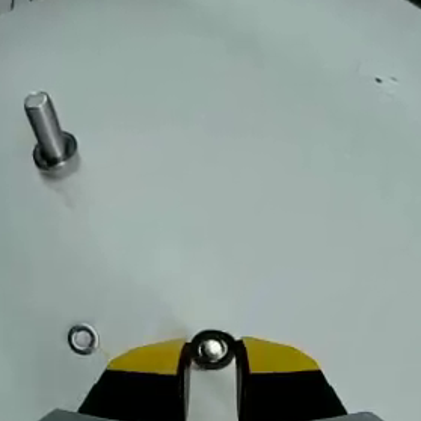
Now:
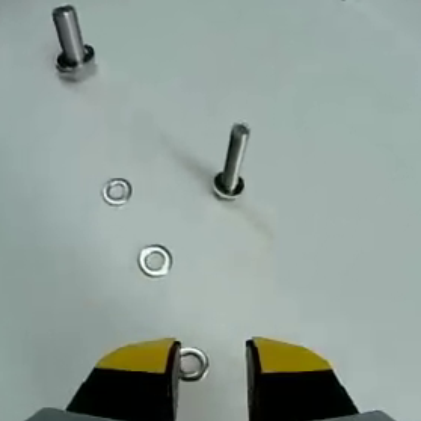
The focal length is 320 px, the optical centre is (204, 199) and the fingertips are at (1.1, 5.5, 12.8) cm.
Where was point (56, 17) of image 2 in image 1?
[29, 109]
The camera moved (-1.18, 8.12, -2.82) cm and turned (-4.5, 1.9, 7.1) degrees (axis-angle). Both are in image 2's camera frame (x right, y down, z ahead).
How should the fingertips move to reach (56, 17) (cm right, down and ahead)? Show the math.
Match in image 1: (29, 109)
Lens distortion: too large to triangulate
Depth by eye: about 19.4 cm
Right of the camera: about -11.2 cm
Down from the camera: about -13.8 cm
Offset = (right, down, depth) - fingertips = (-11.2, -13.8, 19.4) - (1.1, 5.5, 12.8) = (-12.3, -19.3, 6.6) cm
Between the fingers? no
